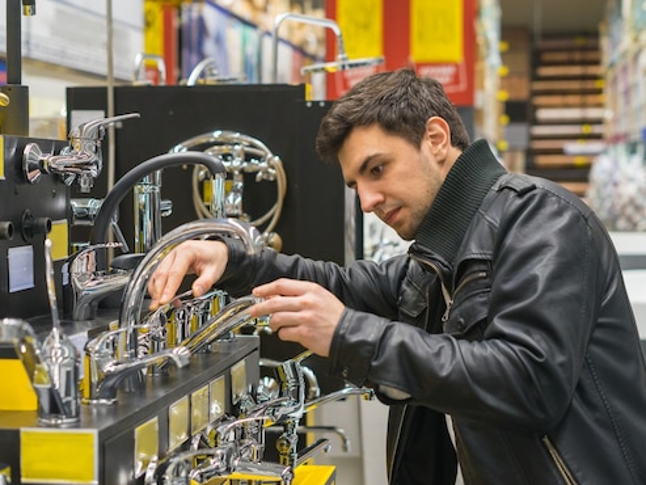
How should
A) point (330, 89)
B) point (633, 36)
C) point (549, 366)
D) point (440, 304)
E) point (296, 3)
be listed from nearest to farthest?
point (549, 366), point (440, 304), point (330, 89), point (633, 36), point (296, 3)

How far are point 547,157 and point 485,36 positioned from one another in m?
8.19

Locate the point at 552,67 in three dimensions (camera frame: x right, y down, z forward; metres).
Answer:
(3.86, -2.95, 18.62)

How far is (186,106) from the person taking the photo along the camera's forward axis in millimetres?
3146

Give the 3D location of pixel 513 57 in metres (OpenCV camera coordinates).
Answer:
(3.16, -3.09, 18.36)

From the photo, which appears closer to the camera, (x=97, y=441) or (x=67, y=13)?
(x=97, y=441)

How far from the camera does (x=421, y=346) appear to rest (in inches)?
62.5

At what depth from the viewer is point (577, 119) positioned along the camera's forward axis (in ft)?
60.6

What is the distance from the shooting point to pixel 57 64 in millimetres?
4138

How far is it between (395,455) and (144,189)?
2.24 ft

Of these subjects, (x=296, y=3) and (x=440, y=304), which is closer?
(x=440, y=304)

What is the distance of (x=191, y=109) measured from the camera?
3142 mm

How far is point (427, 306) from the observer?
2.07 metres

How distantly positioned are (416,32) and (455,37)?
29 cm

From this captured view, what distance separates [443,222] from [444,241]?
34 millimetres

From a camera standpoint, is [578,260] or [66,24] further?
[66,24]

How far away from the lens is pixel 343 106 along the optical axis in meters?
1.85

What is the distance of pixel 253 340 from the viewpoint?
2.16m

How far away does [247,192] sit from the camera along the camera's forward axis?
3177mm

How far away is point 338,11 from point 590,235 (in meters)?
6.96

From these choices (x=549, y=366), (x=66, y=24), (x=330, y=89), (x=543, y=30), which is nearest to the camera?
(x=549, y=366)

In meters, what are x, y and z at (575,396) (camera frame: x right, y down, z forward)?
(0.39, 0.24, 1.72)

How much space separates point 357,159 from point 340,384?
58.1 inches
